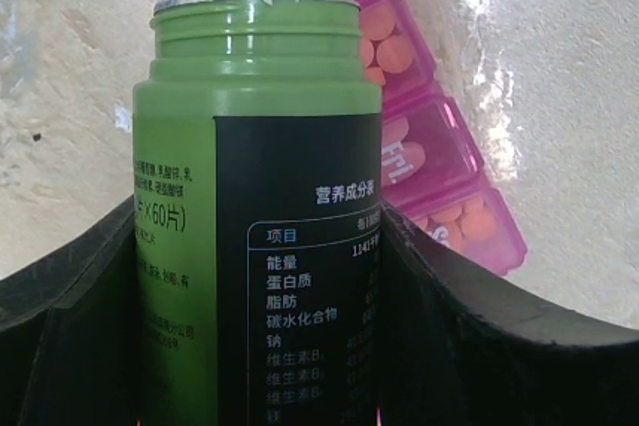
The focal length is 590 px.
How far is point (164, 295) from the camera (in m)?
0.101
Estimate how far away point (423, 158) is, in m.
0.155
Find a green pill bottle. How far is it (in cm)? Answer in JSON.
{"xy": [258, 110], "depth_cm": 9.3}
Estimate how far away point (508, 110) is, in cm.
16.9
